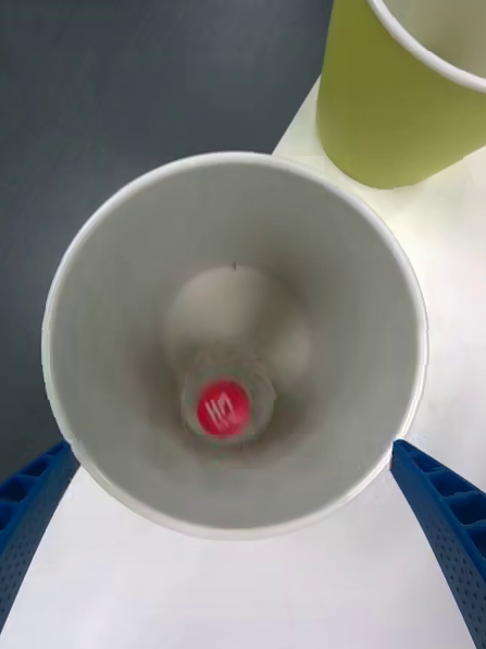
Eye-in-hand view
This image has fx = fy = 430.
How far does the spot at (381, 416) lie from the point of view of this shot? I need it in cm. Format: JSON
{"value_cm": 25.4}

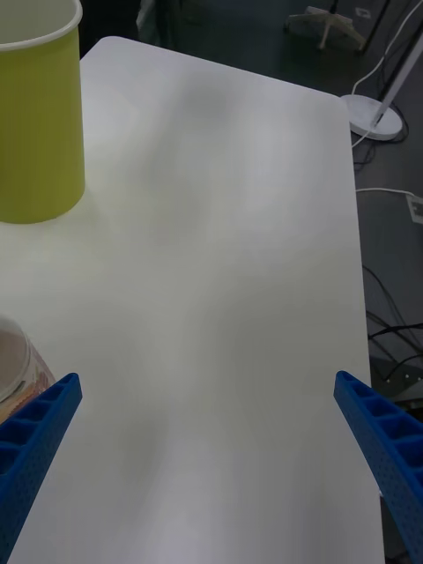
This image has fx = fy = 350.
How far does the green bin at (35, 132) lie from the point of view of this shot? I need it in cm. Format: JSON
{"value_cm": 37.1}

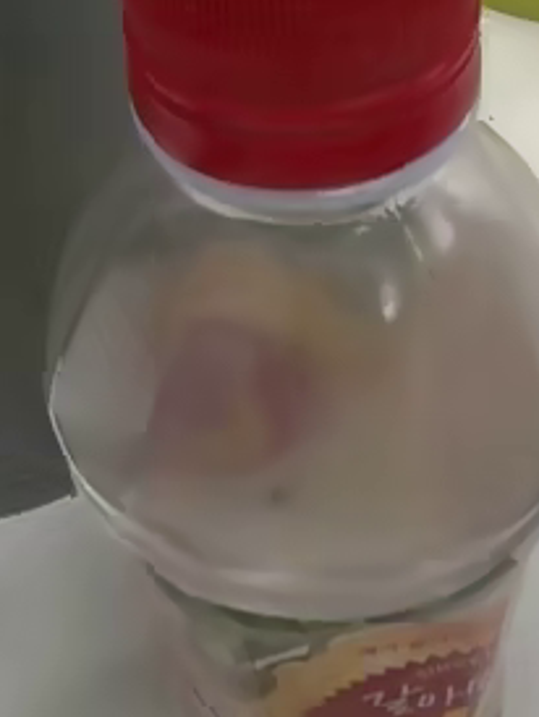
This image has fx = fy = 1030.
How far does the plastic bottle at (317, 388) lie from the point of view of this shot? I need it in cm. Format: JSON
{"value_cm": 9.9}

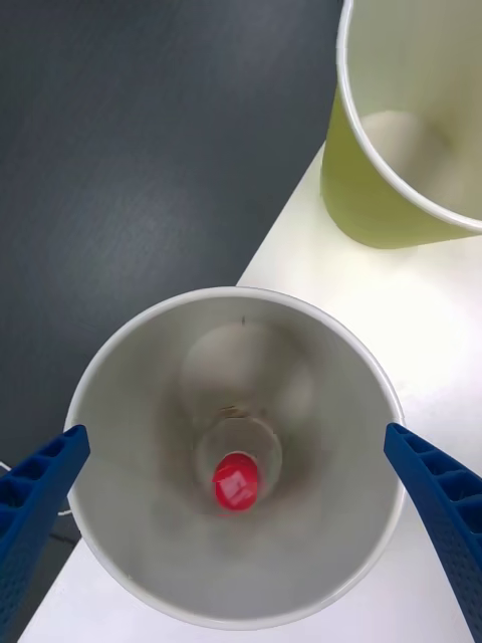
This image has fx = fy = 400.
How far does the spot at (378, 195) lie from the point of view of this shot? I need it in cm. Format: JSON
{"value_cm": 26.7}

